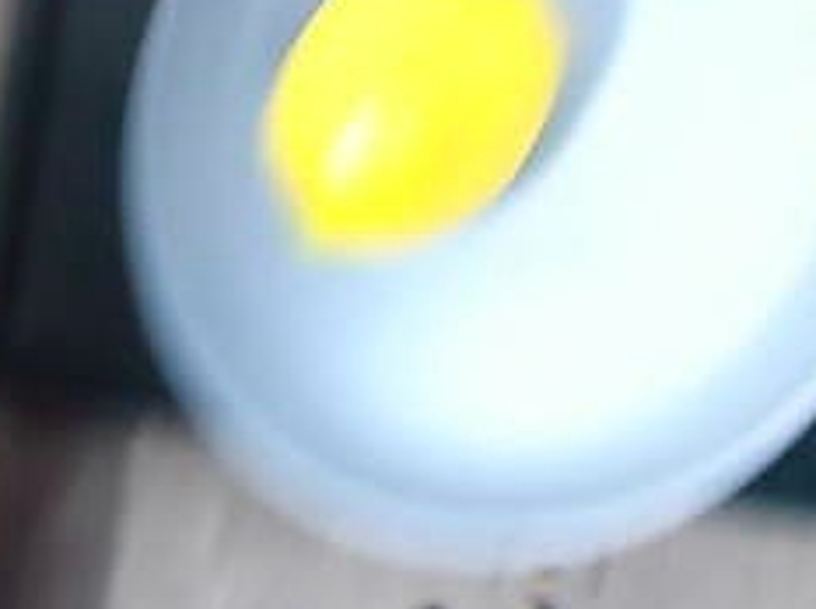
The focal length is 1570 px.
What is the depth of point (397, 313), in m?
0.38
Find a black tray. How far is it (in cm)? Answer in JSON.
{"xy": [57, 344], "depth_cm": 42.6}
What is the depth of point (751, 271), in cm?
34.7
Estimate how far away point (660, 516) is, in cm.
33.3
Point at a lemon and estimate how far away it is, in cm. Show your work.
Pixel: (415, 85)
Endpoints: (321, 4), (504, 187)
Span in the image = √((504 − 321)² + (187 − 4)²) = 259 px
Physical span ≈ 5.6 cm
Distance from the camera = focal length × physical span ÷ span in the image = 1570 × 5.6 ÷ 259 = 33.9 cm
